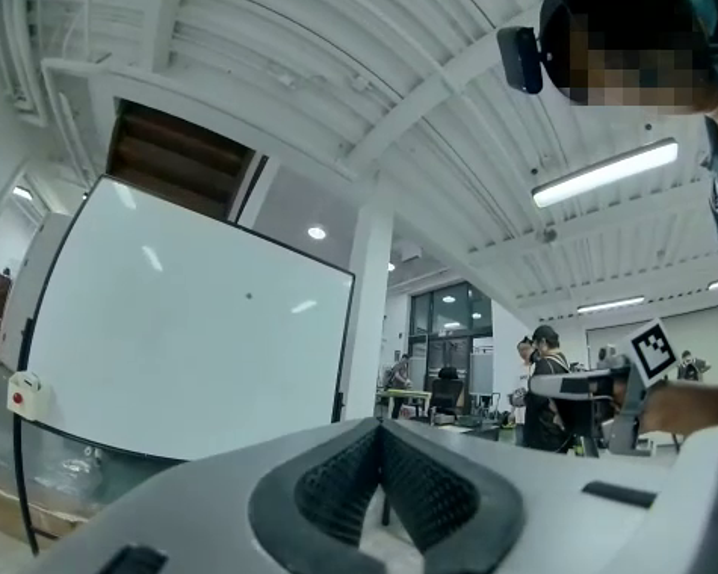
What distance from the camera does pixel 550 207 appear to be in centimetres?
174.6

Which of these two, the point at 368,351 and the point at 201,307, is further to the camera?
the point at 368,351

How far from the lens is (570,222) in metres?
1.764

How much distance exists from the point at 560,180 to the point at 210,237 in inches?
80.54

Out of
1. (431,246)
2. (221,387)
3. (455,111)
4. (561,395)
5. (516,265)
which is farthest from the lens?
(516,265)

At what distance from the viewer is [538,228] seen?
2.036m

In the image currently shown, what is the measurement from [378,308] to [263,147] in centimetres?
142.7

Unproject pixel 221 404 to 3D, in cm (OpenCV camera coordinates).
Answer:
(-47.8, 38.8, 66.5)

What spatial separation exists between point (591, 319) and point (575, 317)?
35.6 centimetres

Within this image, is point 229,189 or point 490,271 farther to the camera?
point 490,271

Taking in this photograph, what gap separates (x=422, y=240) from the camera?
89.21 inches

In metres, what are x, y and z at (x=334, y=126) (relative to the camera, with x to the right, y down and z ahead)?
(-0.198, -1.221, 1.565)

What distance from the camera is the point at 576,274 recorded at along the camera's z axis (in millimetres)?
2523

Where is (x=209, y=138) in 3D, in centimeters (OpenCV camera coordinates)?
(-117.0, -117.0, 147.9)

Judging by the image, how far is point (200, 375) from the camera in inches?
25.77

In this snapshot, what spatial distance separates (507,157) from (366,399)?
6.081 feet

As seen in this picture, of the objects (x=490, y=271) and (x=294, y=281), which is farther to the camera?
(x=490, y=271)

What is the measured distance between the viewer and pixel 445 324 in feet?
14.528

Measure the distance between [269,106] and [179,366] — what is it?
5.611ft

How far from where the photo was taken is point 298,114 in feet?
4.850

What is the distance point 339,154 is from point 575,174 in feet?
5.634

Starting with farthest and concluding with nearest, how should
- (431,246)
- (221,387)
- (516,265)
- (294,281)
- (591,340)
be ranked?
(591,340), (516,265), (431,246), (294,281), (221,387)

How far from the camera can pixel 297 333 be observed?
0.895 metres
